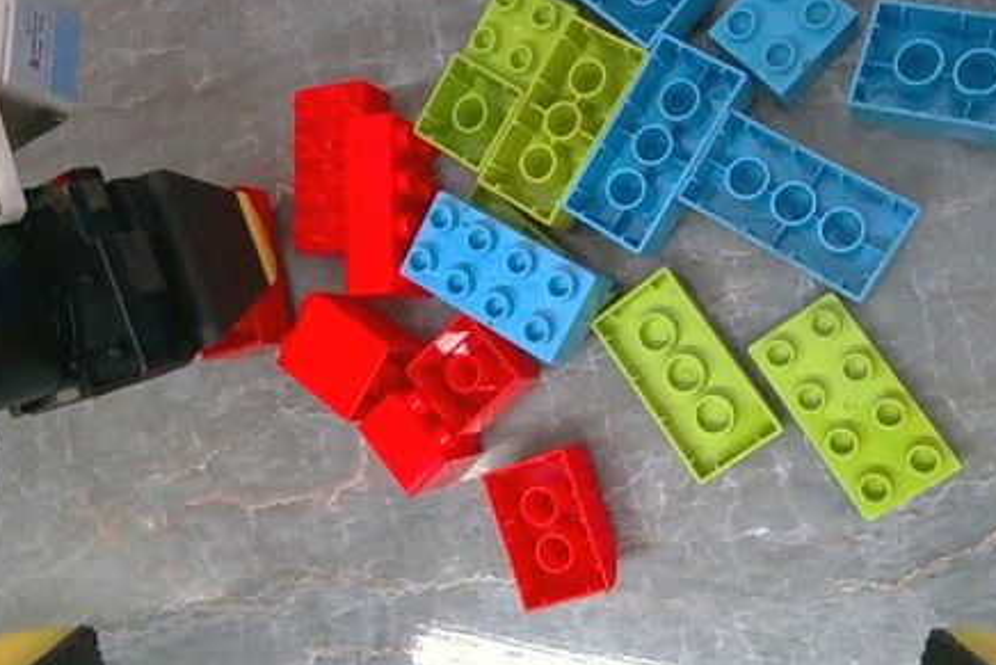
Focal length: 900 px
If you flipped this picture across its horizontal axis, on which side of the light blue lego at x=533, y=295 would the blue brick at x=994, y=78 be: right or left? right
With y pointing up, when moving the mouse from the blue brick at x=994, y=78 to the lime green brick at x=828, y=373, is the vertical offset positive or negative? negative
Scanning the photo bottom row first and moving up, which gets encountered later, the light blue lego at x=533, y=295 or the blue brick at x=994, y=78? the blue brick
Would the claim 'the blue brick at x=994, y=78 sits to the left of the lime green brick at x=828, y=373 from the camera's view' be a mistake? yes
